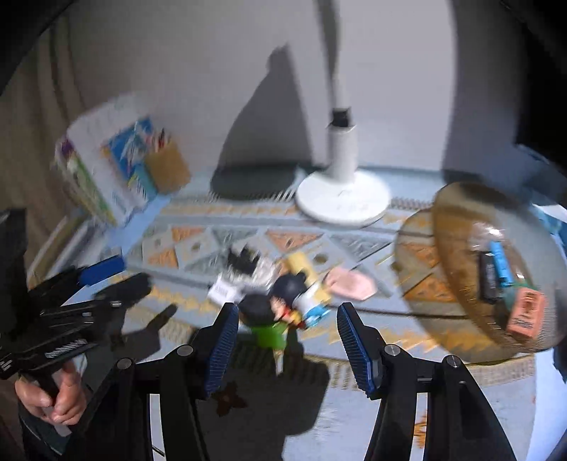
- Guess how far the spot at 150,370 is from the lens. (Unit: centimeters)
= 6.2
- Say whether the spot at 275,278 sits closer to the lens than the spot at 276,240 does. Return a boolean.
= true
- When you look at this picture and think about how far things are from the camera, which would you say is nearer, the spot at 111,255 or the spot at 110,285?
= spot at 110,285
